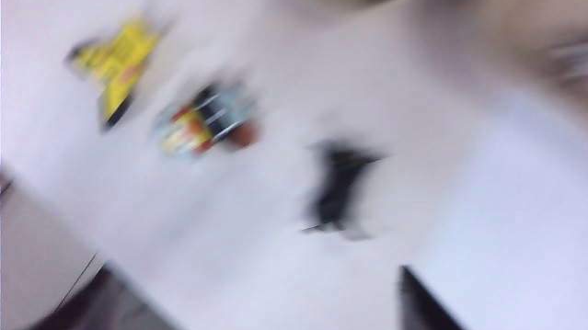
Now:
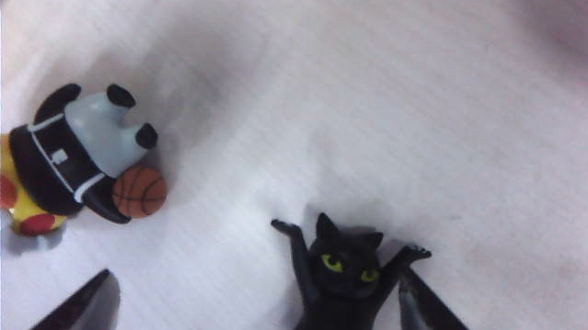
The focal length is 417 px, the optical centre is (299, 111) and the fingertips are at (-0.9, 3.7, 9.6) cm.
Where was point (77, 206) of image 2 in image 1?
[224, 136]
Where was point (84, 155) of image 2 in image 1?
[230, 112]
